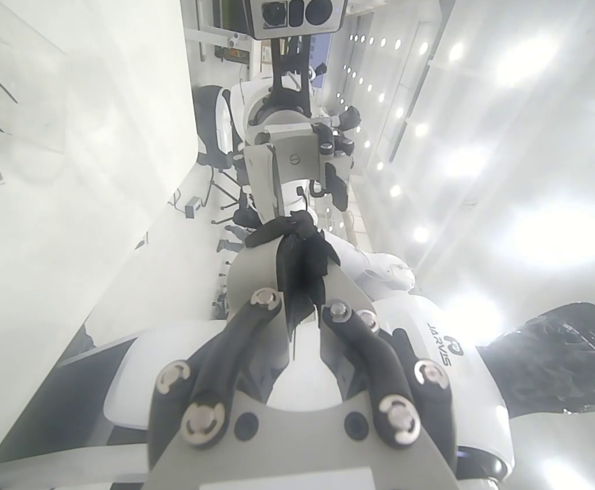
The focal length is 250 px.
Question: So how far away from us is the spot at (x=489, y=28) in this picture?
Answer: It's roughly 424.2 centimeters from the lens.

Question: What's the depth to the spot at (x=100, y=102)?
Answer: 35.6 centimeters.

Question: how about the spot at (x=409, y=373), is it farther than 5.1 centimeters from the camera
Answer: yep

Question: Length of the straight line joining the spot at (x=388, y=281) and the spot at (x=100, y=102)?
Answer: 60.9 centimeters or so.

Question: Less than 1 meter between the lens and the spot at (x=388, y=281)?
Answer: yep

